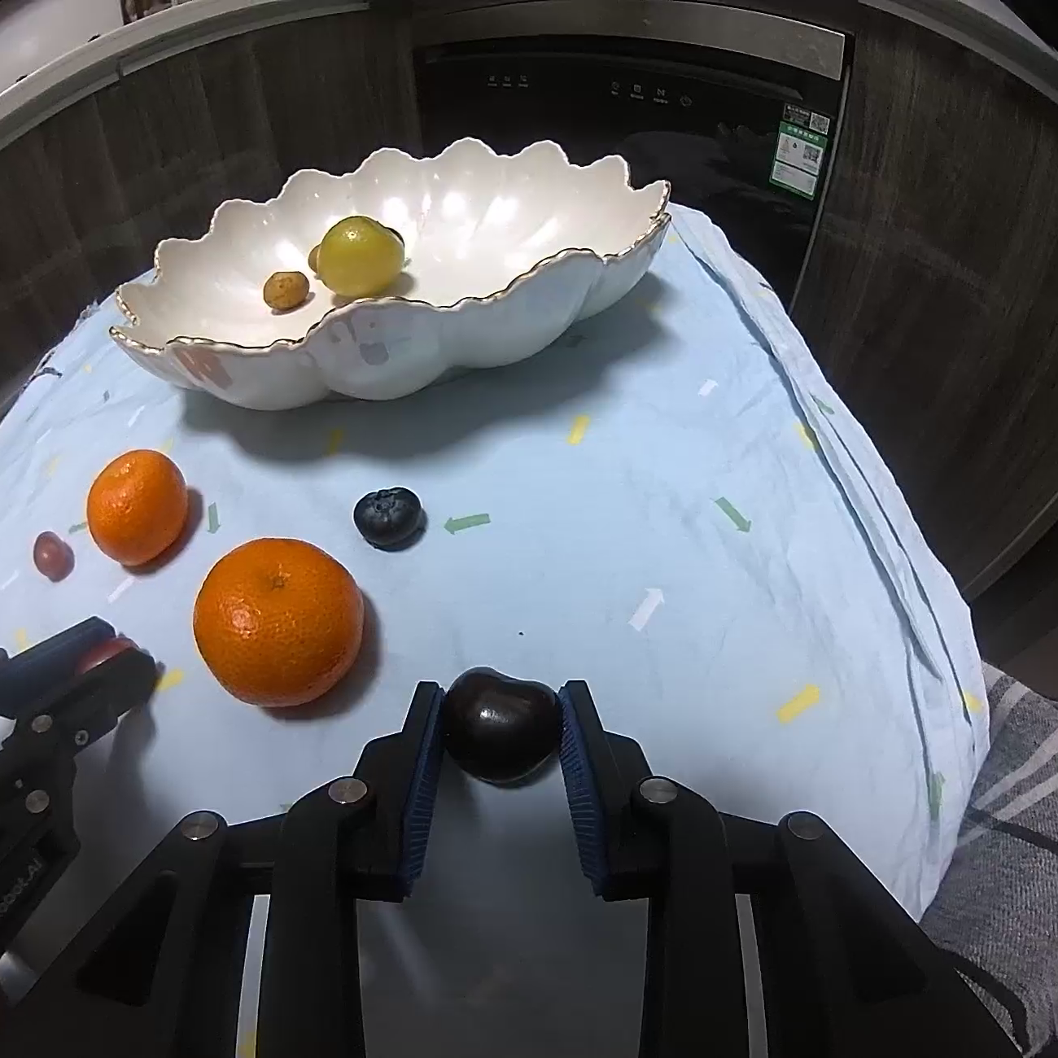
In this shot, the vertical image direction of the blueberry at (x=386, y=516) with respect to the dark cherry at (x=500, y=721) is up.
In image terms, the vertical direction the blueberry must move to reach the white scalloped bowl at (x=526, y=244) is up.
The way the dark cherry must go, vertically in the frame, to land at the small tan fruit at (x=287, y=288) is up.
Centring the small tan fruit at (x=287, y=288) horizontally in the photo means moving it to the right.
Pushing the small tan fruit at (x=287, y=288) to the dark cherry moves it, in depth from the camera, closer
